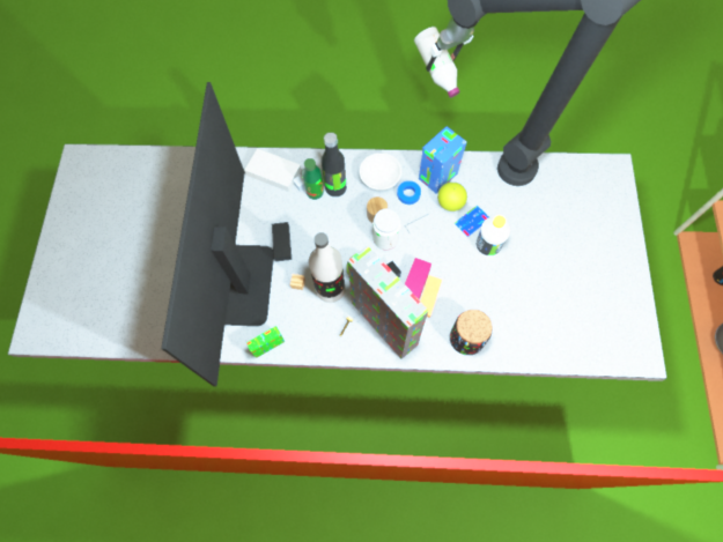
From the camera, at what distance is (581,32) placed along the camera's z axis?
1.07 meters

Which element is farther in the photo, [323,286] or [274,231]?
[274,231]

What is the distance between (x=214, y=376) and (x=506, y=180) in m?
0.91

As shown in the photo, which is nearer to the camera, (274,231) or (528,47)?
(274,231)

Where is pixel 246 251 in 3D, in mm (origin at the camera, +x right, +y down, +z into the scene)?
(-300, -52, 1480)

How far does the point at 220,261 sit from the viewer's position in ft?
4.08

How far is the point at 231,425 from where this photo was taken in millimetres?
2017

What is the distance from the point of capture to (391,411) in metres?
2.03

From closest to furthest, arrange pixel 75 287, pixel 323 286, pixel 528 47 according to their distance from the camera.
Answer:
pixel 323 286 < pixel 75 287 < pixel 528 47

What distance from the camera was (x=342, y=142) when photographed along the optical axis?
8.067ft

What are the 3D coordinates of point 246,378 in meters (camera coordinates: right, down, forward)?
(-0.423, 0.396, 2.080)

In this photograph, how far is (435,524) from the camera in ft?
6.20

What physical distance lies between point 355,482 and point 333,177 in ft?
3.55

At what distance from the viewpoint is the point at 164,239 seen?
1.51 metres

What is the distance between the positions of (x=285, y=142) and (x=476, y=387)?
1296 millimetres

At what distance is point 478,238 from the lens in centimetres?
143.8

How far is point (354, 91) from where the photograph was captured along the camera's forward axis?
8.397 feet

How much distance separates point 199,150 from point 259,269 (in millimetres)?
433

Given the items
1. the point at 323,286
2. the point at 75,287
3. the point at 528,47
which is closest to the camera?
the point at 323,286

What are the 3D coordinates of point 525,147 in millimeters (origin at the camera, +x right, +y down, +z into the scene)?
(407, -307, 1420)

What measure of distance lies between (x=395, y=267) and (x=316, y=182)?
11.85 inches

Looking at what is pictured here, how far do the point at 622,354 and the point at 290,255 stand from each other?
33.32 inches
